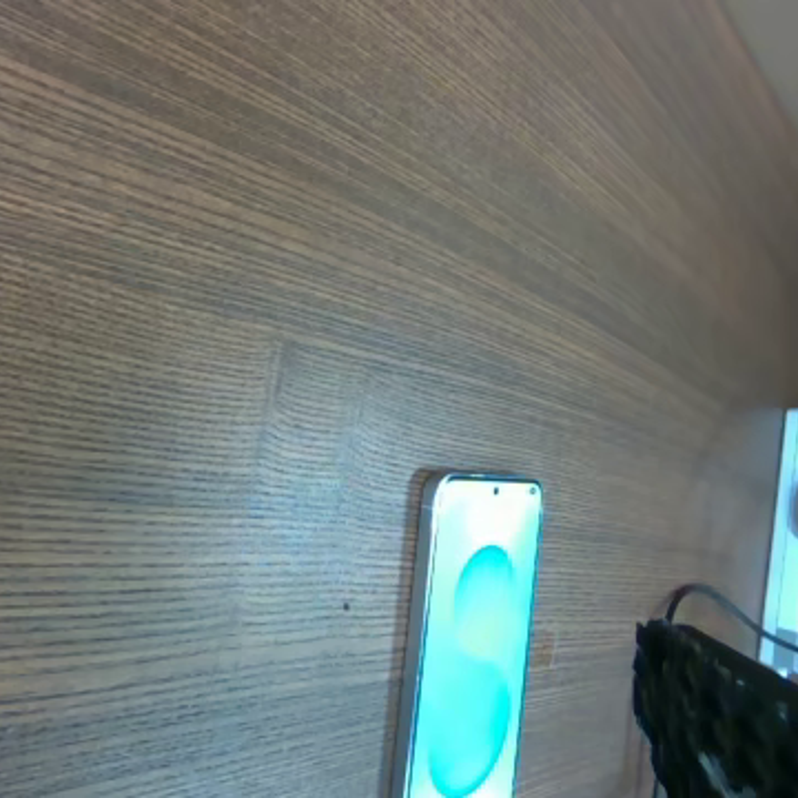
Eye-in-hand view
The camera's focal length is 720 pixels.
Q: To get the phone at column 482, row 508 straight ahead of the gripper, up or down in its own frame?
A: down
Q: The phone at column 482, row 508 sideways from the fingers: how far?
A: 6.2 centimetres to the right
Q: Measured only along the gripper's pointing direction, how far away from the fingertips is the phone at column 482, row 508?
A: roughly 15.0 centimetres
